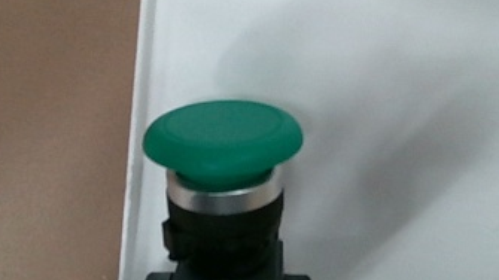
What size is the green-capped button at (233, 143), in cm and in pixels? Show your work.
True size ≈ 4.0 cm
Endpoints: (149, 156), (301, 134)
Apparent size = √((301 - 149)² + (156 - 134)²) = 154 px
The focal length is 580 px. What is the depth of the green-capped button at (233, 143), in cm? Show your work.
Distance from the camera = focal length · true size / apparent size = 580 · 4.0 / 154 = 15.1 cm
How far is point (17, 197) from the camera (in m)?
0.263
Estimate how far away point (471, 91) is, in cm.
18.8
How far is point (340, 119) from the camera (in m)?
0.191
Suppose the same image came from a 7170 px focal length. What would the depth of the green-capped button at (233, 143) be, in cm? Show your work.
Distance from the camera = focal length · true size / apparent size = 7170 · 4.0 / 154 = 186.2 cm
